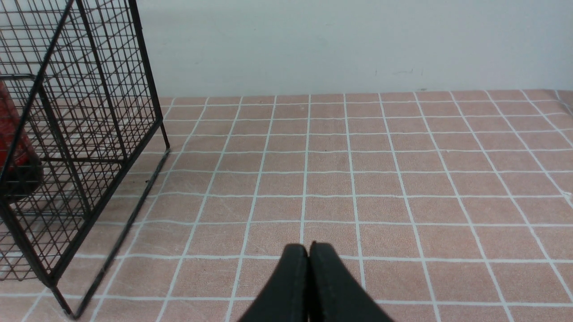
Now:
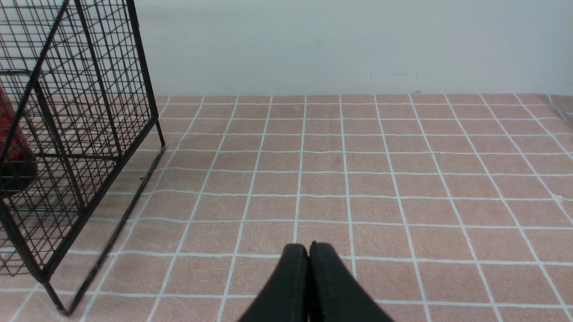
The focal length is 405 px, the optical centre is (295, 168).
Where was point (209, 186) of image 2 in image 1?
[214, 188]
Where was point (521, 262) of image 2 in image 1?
[531, 260]
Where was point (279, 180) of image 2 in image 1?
[285, 181]
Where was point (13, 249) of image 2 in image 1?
[20, 254]
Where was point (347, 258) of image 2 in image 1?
[354, 259]
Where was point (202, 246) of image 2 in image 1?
[209, 248]
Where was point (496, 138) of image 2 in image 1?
[503, 135]
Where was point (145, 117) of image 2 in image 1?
[149, 119]
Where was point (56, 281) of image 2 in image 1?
[64, 285]
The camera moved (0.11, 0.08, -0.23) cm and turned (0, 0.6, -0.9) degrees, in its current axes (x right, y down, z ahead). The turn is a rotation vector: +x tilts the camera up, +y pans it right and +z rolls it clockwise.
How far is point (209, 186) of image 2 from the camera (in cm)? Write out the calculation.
Match in image 1: (214, 188)
Lens distortion: small
Without the rotation = (214, 188) rotated by (0, -0.6, 0.9) degrees = (209, 187)
Shift in y = 187 - 186 = 1 px, too small to triangulate
Depth ~ 43.7 cm
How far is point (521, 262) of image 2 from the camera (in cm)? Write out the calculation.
Match in image 1: (531, 260)
Lens distortion: small
Without the rotation = (531, 260) rotated by (0, -0.6, 0.9) degrees = (524, 263)
Shift in x = 524 - 521 = 3 px, too small to triangulate
Depth ~ 34.6 cm
